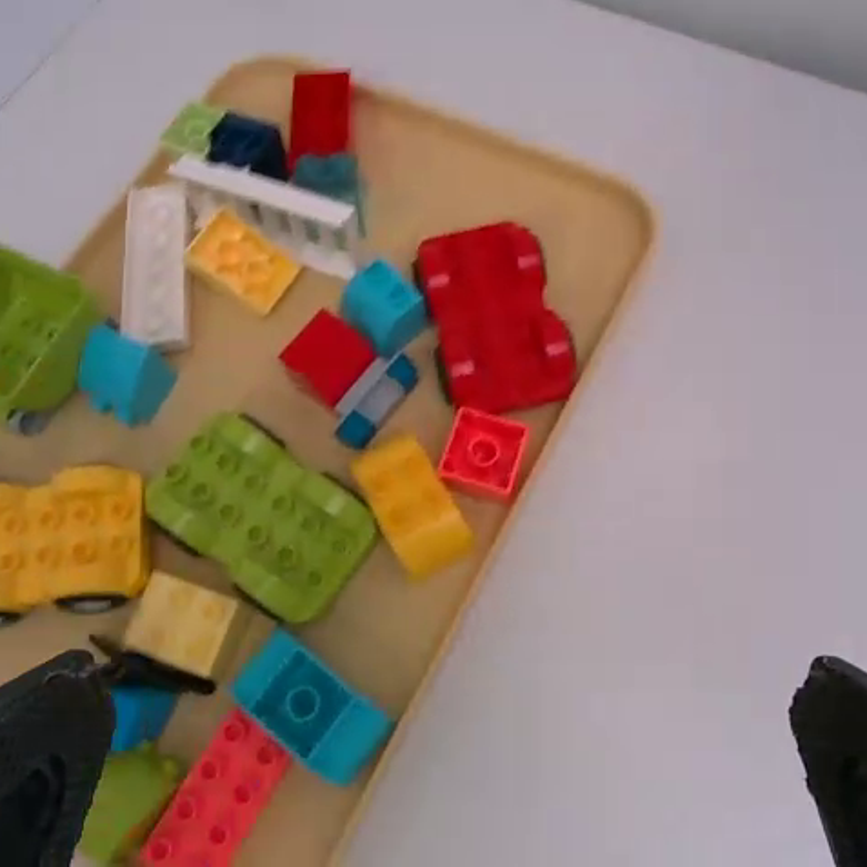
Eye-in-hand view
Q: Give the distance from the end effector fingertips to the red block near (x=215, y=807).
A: 22.8 cm
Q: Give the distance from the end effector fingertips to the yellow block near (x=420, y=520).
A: 20.3 cm
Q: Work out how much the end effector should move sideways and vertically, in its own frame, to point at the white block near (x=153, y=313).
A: left by 14.5 cm, then down by 2.6 cm
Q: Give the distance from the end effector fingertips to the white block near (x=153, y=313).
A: 30.9 cm
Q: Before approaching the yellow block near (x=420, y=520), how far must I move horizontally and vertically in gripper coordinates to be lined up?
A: left by 1.1 cm, then down by 9.0 cm
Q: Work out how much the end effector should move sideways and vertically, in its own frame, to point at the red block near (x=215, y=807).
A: left by 9.0 cm, then down by 17.7 cm
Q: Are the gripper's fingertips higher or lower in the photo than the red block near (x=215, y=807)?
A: higher
